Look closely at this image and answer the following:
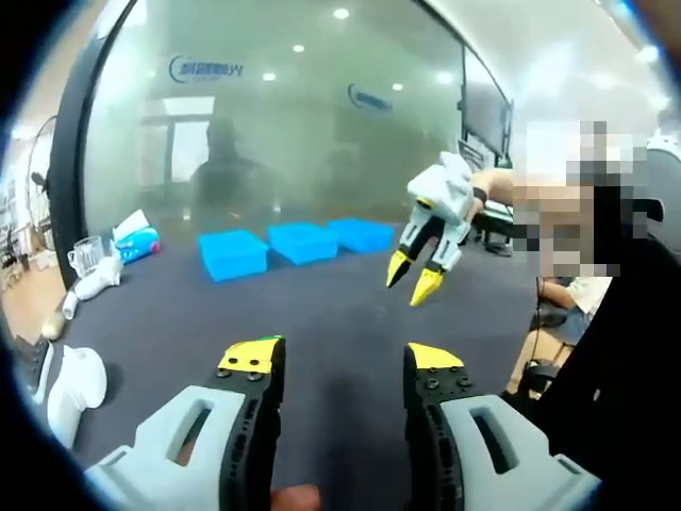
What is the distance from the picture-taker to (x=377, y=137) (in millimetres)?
854

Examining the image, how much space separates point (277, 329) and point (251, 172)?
1.710ft

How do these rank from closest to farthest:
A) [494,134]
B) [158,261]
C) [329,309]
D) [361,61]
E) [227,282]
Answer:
[329,309] < [227,282] < [158,261] < [361,61] < [494,134]

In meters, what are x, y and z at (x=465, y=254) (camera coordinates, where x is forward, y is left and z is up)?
(0.600, -0.345, -0.023)

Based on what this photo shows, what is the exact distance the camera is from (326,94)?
2.175ft

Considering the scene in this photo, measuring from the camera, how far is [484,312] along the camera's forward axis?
12.08 inches

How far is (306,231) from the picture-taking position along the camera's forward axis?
0.59m

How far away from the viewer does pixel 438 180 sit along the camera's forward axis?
0.24 m

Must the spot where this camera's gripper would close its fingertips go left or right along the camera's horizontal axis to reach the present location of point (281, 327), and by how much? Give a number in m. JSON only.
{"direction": "left", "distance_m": 0.080}

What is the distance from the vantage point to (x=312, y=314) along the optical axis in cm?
29.4

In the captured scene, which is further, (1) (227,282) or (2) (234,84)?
(2) (234,84)

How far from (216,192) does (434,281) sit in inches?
23.76

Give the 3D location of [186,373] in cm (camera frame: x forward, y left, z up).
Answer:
(15.6, 16.1, -12.6)

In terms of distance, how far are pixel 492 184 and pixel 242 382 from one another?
0.38 meters

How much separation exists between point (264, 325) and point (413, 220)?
10.06 inches

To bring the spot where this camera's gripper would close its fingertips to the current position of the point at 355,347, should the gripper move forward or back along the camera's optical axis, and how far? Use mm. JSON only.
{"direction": "forward", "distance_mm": 113}

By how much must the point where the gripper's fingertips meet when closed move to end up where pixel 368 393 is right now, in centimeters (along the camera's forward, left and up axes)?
(5.0, -2.2, -8.3)

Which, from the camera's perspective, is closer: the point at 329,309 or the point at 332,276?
the point at 329,309

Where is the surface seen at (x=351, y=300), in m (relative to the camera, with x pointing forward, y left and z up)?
(0.340, -0.006, -0.082)

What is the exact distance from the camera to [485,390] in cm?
16.3

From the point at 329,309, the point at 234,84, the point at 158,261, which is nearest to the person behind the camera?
the point at 329,309

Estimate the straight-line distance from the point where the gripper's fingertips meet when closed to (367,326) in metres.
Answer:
0.16

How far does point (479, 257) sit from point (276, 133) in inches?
28.56

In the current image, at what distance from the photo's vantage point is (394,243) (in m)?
0.67

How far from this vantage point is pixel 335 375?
19.5cm

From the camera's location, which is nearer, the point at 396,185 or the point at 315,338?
the point at 315,338

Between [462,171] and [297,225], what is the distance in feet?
1.52
